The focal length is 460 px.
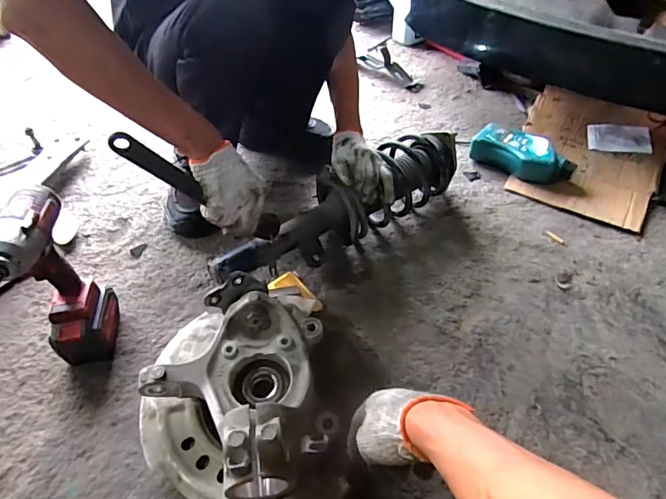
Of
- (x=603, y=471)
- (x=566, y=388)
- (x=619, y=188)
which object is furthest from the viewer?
(x=619, y=188)

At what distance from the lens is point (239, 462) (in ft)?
1.321

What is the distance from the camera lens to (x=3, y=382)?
71.9 centimetres

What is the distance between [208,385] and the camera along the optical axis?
0.584 m

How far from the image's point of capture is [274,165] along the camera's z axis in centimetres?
108.6

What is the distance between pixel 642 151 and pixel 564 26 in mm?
351

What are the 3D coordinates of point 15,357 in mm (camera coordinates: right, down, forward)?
(-519, 177, 747)

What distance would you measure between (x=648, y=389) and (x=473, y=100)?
2.859 feet

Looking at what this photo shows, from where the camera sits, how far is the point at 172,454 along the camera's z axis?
1.897ft

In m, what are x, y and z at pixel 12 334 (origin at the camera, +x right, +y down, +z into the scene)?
(-0.541, 0.144, 0.771)

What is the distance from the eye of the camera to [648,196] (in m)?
1.000

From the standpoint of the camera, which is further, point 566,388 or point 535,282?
point 535,282

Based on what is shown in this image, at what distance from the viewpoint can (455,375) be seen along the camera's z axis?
0.722m

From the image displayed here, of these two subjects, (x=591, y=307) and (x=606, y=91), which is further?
(x=606, y=91)

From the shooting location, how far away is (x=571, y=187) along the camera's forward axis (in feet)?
3.367

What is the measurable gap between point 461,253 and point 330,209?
27.9cm

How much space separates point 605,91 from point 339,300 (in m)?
0.818

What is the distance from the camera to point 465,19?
1.100 m

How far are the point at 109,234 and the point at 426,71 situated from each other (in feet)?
3.374

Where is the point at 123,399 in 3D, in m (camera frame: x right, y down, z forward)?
(-0.322, 0.230, 0.702)

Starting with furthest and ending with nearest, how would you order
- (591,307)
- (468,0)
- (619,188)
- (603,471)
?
(468,0)
(619,188)
(591,307)
(603,471)

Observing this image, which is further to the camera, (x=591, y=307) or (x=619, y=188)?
(x=619, y=188)

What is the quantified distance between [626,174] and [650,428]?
615mm
